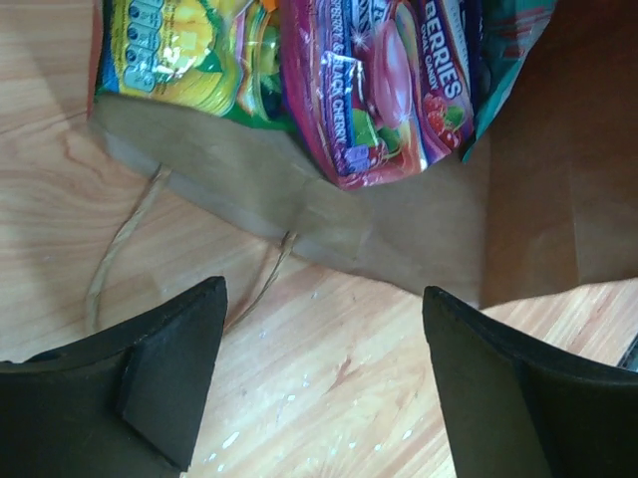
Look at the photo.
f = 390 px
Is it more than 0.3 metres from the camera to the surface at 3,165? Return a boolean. False
